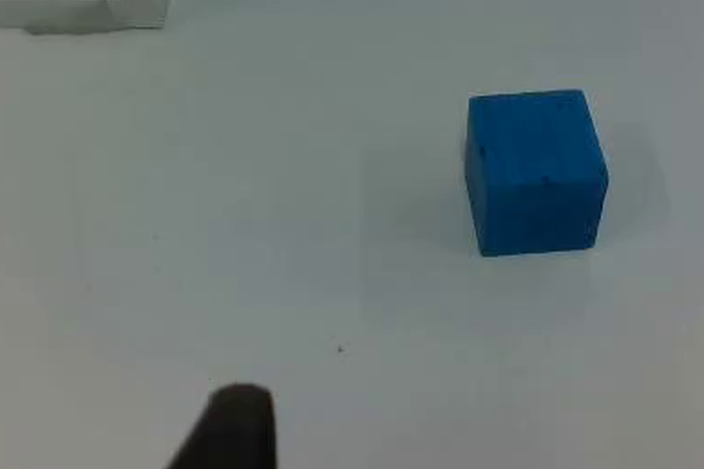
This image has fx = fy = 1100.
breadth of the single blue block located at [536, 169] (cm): 6.1
